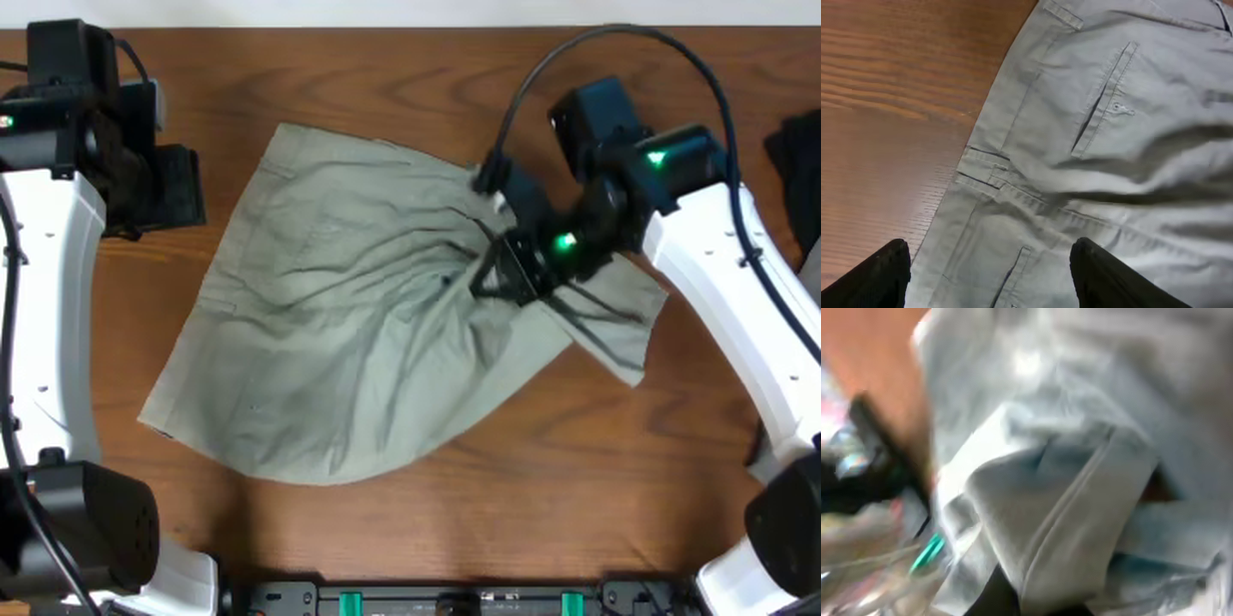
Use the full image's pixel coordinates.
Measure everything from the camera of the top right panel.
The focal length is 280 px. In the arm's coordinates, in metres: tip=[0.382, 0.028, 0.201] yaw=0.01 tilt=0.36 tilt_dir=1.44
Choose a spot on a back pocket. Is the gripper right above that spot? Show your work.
Back pocket: pixel (1101, 111)
Where the gripper would land: (979, 167)
Gap right in the image ≈ 0.133 m
Gap up in the image ≈ 0.063 m
Image right, in the arm's axes = (cos(yaw), sin(yaw)) = (cos(0.01), sin(0.01)) = (1.000, 0.010)
Image up, in the arm's axes = (-sin(yaw), cos(yaw)) = (-0.010, 1.000)
Move = gap right × image right + gap up × image up = 0.133 × (1.000, 0.010) + 0.063 × (-0.010, 1.000) = (0.132, 0.064) m
Target = tip + move = (0.382, 0.028) + (0.132, 0.064) = (0.514, 0.092) m
Distance to move = √(0.132² + 0.064²) = 0.147 m
Lined up (within 0.02 m)? 0.147 ≥ 0.02, so no
